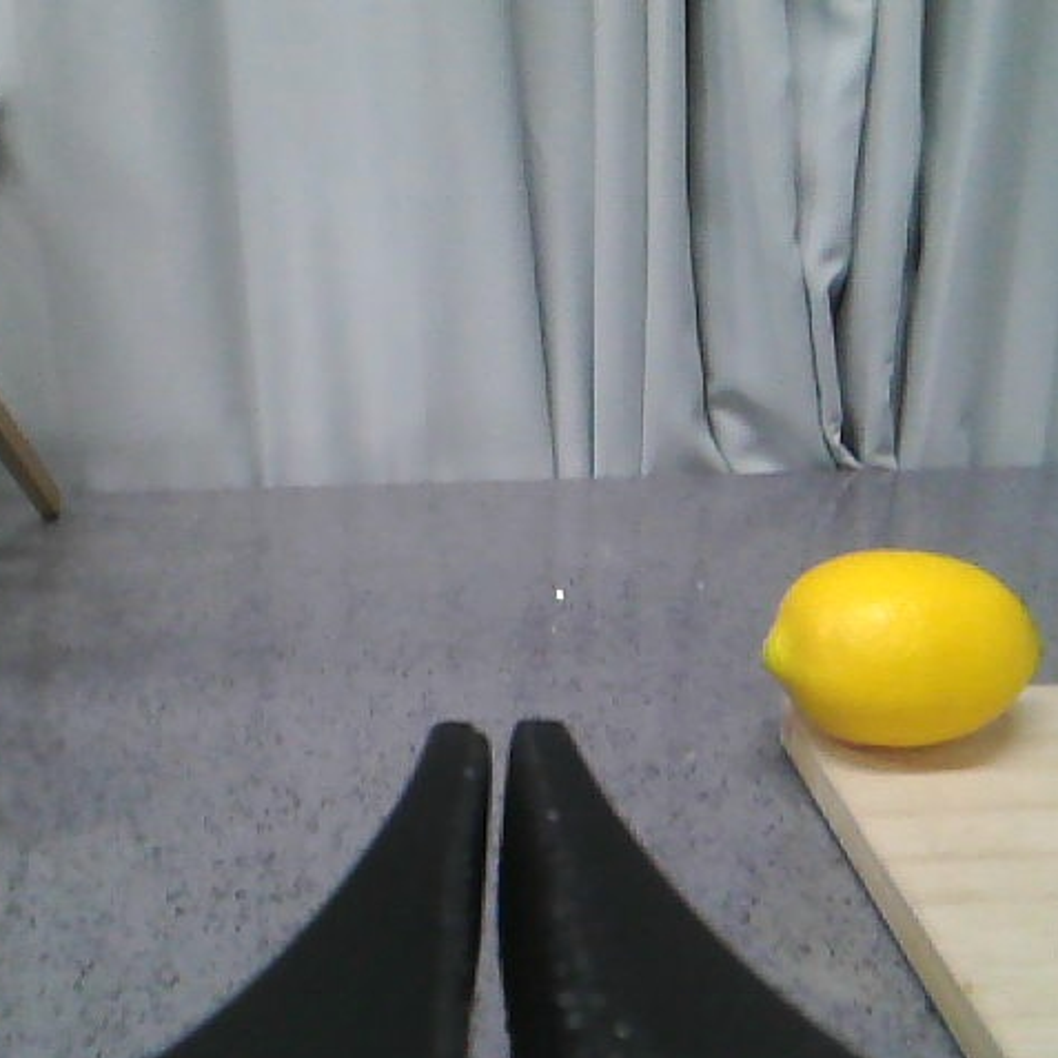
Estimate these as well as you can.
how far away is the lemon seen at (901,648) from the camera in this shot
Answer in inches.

13.3

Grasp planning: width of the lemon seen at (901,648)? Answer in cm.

8.7

